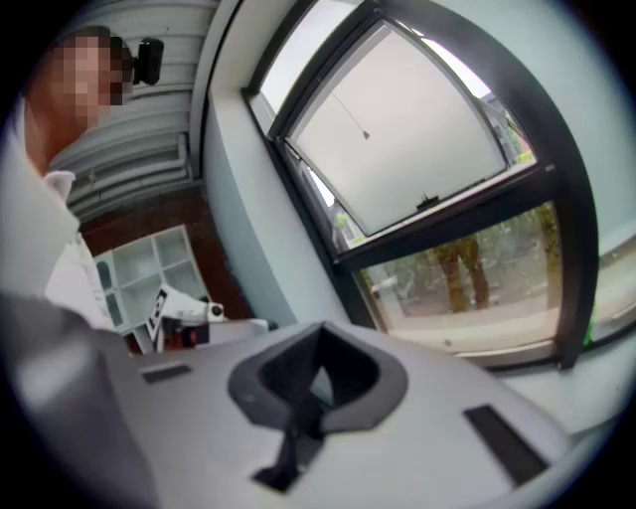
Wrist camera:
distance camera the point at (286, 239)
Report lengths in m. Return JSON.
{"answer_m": 0.66}
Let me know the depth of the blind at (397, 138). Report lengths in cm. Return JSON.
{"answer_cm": 52}
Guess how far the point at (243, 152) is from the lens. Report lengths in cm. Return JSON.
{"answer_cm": 65}
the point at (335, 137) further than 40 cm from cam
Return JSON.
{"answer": true}
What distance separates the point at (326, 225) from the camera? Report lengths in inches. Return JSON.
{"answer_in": 30}
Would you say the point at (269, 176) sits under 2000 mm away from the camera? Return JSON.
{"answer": true}
